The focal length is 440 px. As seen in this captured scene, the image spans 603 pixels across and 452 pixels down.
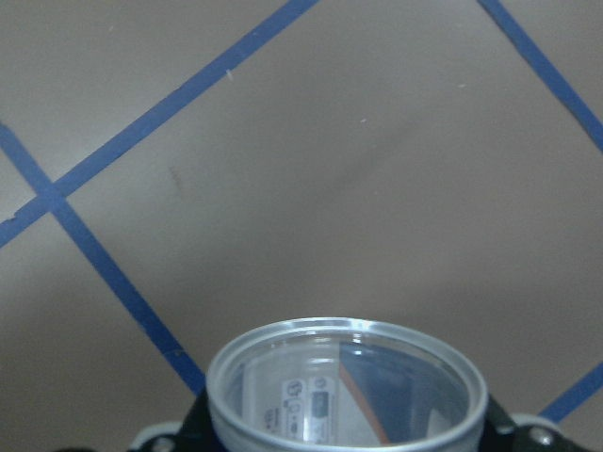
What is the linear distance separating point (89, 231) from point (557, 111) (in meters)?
0.244

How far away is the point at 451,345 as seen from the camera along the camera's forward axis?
218 millimetres

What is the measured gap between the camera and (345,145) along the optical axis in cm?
22.1

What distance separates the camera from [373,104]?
8.72 inches

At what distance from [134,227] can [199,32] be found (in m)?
0.104

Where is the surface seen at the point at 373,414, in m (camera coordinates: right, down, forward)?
(0.035, 0.092, 0.214)

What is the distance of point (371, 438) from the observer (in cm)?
21.0

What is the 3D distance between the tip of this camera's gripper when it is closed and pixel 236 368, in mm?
66

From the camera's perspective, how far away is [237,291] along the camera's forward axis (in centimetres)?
21.7

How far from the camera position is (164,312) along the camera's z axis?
0.711 feet

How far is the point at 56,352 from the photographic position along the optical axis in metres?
0.215

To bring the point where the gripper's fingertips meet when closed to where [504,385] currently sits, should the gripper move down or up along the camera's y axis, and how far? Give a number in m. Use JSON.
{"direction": "down", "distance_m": 0.021}

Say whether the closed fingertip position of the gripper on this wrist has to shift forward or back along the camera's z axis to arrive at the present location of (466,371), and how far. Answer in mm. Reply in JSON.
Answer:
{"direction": "forward", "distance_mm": 28}

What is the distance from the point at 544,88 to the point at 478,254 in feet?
0.303

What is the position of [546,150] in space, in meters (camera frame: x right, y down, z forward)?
(0.124, -0.039, 0.222)

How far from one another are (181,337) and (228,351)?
2.5 cm

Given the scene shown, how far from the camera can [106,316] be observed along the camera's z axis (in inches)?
8.51

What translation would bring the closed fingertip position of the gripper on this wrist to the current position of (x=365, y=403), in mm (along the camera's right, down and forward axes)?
(18, 29, 55)

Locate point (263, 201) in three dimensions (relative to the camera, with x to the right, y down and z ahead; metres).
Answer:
(-0.020, -0.013, 0.219)

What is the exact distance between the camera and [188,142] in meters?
0.219

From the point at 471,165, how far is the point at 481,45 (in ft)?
0.203

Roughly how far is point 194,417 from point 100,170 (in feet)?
0.480
